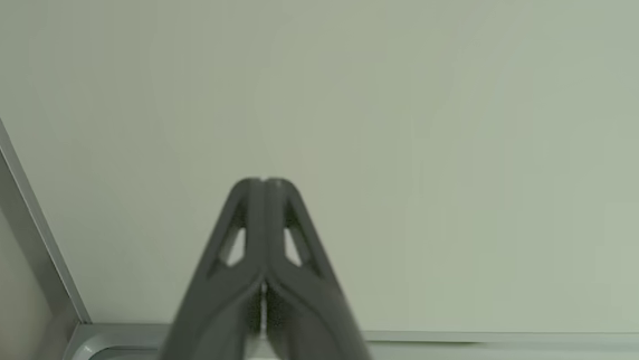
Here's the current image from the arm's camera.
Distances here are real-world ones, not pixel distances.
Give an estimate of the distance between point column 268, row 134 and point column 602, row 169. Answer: around 386 mm
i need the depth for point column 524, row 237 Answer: around 733 mm
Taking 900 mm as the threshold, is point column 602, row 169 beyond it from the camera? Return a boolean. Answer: false
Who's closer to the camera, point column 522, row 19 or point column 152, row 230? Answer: point column 522, row 19
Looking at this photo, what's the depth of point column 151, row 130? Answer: around 649 mm
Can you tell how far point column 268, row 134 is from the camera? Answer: around 653 mm
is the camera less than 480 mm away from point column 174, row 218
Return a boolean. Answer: false
